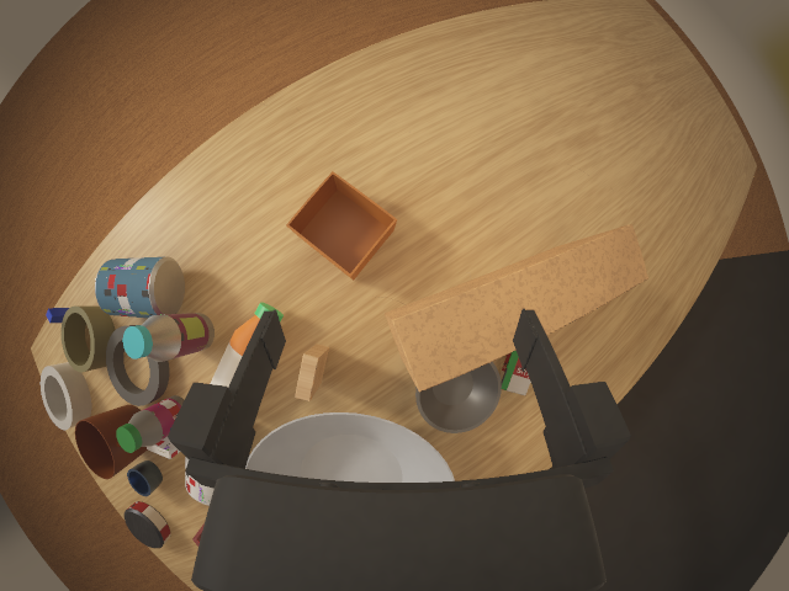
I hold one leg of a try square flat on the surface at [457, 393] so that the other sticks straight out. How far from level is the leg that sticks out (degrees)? About 90 degrees
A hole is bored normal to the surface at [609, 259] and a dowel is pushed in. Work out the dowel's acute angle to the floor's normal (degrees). About 0 degrees
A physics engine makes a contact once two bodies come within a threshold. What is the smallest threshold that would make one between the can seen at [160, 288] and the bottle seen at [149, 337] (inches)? About 0.2 inches
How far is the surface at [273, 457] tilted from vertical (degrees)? About 37 degrees
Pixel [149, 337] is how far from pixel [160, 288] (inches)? About 3.3 inches
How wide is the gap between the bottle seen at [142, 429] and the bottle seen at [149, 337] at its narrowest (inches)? About 2.9 inches
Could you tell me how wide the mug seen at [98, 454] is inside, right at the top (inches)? About 3.2 inches
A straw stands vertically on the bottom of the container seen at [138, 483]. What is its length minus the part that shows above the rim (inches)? About 1.4 inches
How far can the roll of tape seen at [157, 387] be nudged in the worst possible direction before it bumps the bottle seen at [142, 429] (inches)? About 0.4 inches
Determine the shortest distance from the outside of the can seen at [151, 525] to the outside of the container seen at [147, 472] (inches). About 2.1 inches
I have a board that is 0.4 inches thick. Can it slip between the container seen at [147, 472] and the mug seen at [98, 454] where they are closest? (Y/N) Y
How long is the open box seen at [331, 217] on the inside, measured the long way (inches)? About 3.2 inches
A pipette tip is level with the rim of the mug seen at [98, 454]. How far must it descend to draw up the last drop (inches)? About 3.7 inches
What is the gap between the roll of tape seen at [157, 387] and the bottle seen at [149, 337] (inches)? About 1.6 inches
